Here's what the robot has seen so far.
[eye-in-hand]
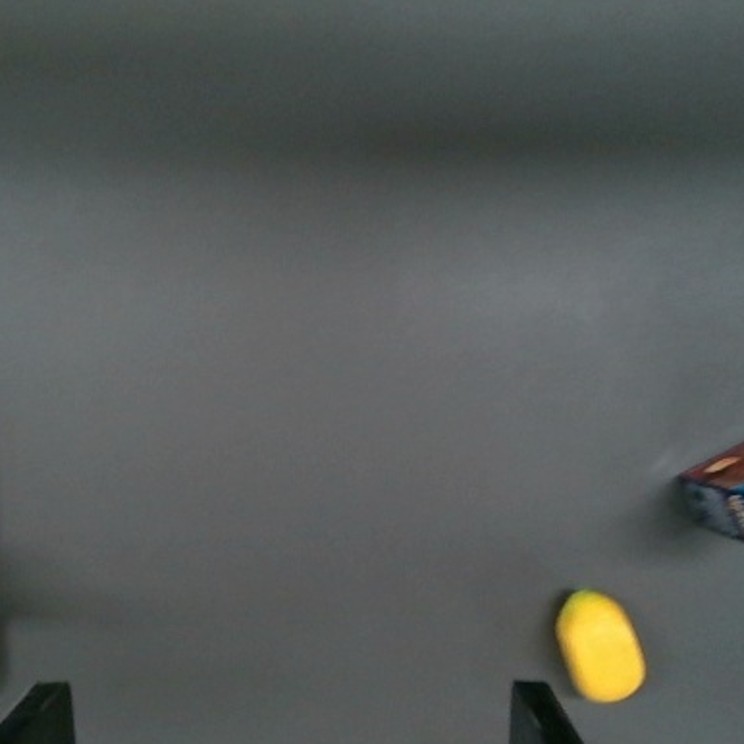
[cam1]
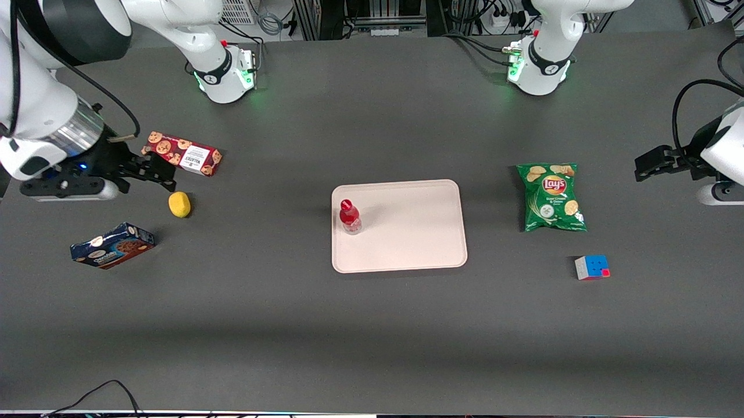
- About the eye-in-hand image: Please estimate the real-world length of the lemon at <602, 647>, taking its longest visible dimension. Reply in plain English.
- At its longest, the lemon at <602, 647> measures roughly 0.081 m.
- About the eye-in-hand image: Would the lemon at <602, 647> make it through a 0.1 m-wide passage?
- Yes.
